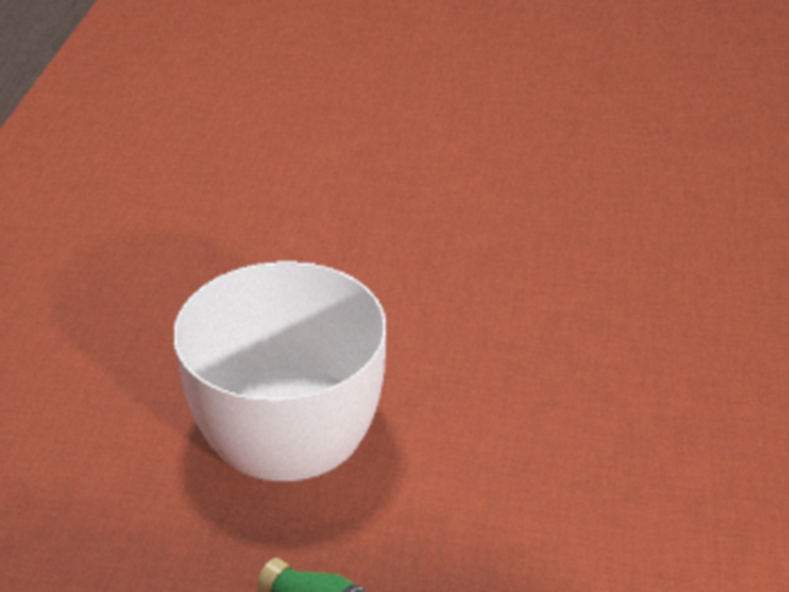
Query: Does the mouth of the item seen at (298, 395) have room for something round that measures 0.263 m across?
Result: no
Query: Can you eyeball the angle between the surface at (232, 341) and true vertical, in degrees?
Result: 11 deg
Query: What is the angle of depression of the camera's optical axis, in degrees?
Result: 39 deg
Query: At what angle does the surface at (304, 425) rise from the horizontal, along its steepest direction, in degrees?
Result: 87 deg
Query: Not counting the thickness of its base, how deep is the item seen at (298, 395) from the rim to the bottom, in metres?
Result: 0.113 m
